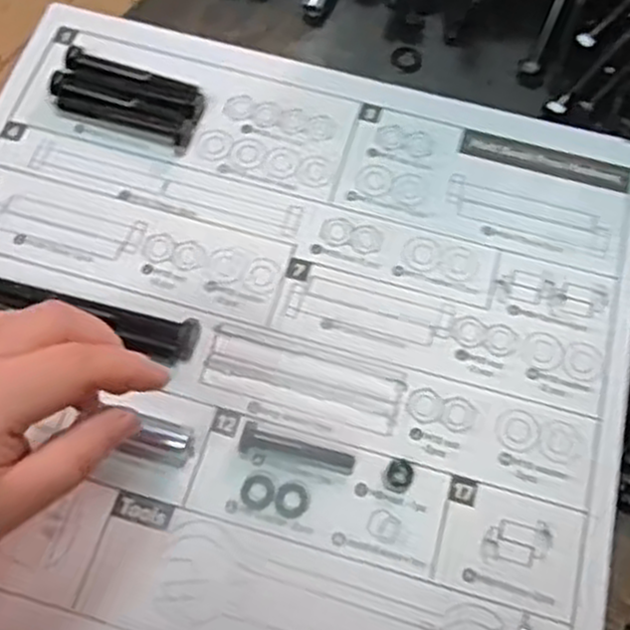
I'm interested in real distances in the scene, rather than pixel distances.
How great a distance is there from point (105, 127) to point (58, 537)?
0.224 m

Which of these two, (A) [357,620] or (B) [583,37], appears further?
(B) [583,37]

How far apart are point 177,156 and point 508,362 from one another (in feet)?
0.710

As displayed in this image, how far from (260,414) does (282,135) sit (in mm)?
164

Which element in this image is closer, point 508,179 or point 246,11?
point 508,179

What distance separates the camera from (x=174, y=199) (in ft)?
1.469

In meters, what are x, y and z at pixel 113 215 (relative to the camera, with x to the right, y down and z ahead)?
(-0.110, -0.056, 0.442)

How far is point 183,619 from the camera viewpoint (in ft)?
1.225

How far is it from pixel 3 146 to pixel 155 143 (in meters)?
0.087

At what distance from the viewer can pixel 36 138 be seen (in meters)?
0.463

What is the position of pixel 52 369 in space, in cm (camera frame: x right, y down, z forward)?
(-9.3, 1.8, 29.3)

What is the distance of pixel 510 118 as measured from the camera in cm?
46.3

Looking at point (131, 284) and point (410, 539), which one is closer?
point (410, 539)

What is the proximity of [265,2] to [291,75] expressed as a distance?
0.074m

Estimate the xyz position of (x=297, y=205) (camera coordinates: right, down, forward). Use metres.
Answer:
(-0.010, -0.062, 0.445)

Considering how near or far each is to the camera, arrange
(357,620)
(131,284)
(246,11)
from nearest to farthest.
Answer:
(357,620), (131,284), (246,11)

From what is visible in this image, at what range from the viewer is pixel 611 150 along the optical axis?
0.454 meters

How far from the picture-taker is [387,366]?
0.412 meters

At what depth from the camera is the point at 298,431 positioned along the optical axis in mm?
401

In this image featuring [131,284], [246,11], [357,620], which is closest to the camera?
[357,620]

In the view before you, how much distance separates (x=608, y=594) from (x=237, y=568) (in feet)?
0.553

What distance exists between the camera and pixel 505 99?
494 mm

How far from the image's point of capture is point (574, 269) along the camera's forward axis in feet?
1.407
